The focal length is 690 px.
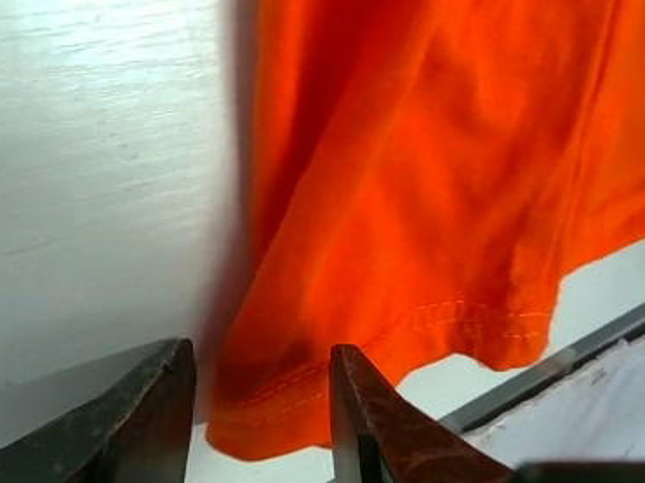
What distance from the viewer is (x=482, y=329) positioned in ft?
0.618

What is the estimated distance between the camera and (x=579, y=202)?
0.620 feet

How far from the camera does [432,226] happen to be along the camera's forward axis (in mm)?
171

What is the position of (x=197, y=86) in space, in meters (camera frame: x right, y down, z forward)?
(-0.022, -0.027, 0.120)

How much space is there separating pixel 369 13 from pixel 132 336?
3.07 inches

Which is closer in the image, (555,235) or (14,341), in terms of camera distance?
(14,341)

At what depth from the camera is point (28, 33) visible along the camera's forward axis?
0.325 ft

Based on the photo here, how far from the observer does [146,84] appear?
4.51 inches

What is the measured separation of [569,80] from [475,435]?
142 mm

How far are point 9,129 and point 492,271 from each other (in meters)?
0.125

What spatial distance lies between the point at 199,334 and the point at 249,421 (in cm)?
2.5

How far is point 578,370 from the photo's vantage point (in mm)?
288

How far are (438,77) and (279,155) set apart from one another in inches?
1.59

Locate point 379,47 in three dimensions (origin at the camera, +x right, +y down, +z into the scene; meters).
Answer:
(0.010, -0.035, 0.127)

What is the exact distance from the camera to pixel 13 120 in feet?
0.339

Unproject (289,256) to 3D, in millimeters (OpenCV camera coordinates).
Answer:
(-7, 3, 140)

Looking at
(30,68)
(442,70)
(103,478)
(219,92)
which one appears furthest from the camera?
(442,70)

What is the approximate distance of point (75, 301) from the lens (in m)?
0.125

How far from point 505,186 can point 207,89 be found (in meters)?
0.084

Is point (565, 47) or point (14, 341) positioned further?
point (565, 47)

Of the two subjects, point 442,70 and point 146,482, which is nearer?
point 146,482

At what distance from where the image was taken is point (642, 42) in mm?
188

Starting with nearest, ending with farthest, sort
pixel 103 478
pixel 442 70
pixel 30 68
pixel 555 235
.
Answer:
pixel 103 478
pixel 30 68
pixel 442 70
pixel 555 235
